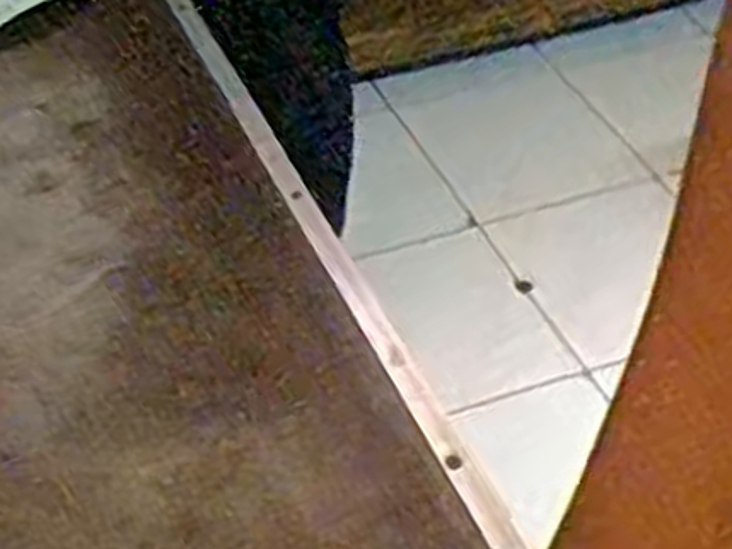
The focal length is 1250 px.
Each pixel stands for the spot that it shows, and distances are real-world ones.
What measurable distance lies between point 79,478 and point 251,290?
12.7 centimetres

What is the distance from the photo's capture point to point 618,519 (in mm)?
382

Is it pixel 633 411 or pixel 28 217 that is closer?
pixel 633 411

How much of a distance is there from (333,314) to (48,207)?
0.163m

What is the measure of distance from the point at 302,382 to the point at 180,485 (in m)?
0.077

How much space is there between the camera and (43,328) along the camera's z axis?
57.6 centimetres

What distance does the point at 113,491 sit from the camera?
52.1 cm

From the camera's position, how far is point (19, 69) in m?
0.708

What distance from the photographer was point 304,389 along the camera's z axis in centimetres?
56.2

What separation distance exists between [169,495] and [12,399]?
8.7 centimetres

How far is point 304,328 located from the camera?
588 millimetres

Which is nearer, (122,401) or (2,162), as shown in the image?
(122,401)

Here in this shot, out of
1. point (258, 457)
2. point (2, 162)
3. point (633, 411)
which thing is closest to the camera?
point (633, 411)

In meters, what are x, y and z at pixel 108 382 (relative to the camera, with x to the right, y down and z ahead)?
(-0.116, 0.049, 0.555)

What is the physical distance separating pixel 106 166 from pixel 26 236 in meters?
0.067

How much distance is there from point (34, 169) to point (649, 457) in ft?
1.276

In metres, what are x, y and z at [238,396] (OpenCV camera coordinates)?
(-0.057, 0.054, 0.553)

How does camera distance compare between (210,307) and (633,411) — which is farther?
(210,307)

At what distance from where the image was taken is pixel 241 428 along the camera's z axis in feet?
1.771

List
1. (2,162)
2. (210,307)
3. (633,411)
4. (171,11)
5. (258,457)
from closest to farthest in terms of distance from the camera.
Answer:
(633,411) → (258,457) → (210,307) → (2,162) → (171,11)

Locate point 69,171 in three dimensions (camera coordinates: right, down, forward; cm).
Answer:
(-15.8, -5.5, 65.6)

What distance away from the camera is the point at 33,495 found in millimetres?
515

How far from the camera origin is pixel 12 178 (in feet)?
2.120
